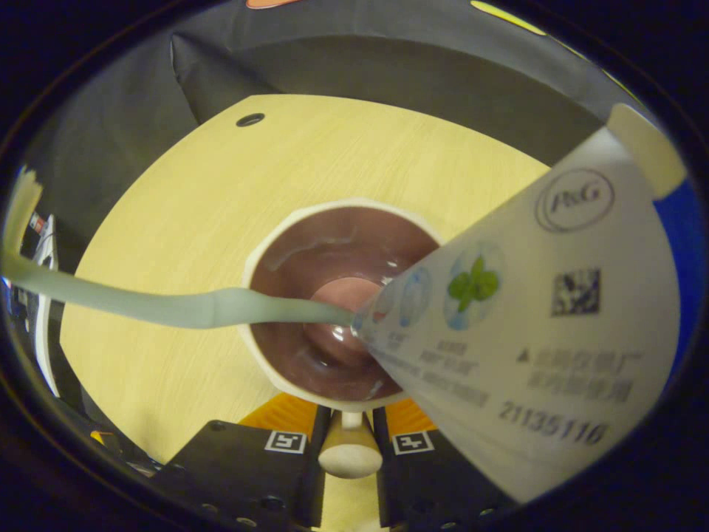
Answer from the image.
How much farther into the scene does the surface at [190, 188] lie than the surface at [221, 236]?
Estimated 40 mm.
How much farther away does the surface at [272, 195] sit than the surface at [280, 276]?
Close to 142 mm.
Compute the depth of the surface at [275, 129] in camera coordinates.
Maybe 307 mm.
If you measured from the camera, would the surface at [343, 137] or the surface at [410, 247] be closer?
It looks like the surface at [410, 247] is nearer.
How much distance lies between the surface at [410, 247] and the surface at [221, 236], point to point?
Roughly 215 mm.
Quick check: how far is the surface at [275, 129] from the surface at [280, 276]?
Around 339 mm.
